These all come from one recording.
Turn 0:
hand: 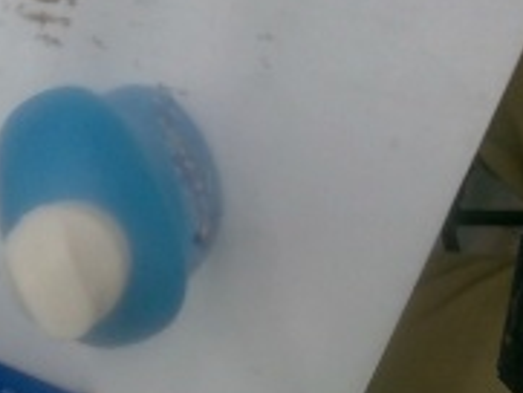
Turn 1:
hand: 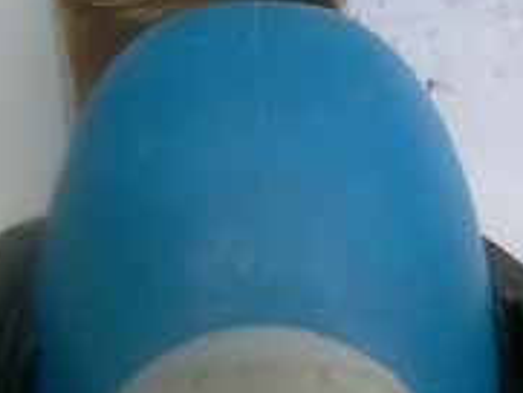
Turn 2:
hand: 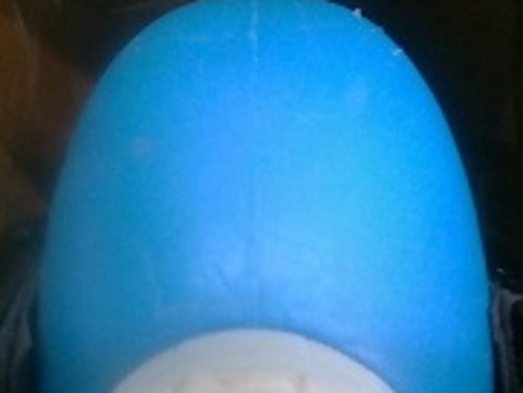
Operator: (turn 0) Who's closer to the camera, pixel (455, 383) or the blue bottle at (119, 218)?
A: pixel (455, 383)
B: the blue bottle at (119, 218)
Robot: B
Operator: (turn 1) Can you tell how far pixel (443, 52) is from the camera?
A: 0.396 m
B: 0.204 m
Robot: A
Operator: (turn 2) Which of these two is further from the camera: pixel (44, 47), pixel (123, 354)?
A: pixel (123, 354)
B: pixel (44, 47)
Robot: B
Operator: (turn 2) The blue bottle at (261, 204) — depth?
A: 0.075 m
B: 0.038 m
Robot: A
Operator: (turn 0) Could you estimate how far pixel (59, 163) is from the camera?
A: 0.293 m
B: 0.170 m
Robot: B
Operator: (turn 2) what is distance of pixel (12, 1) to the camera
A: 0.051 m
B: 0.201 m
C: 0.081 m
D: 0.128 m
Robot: D
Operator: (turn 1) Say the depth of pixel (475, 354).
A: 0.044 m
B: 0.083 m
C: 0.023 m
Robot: B
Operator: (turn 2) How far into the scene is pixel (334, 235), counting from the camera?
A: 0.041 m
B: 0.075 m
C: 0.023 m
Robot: B
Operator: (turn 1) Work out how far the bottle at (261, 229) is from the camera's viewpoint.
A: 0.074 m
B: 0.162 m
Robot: A
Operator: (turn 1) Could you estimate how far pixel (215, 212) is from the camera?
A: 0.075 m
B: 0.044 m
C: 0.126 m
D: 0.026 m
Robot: A
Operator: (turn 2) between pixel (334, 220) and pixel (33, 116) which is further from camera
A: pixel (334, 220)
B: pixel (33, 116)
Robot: B
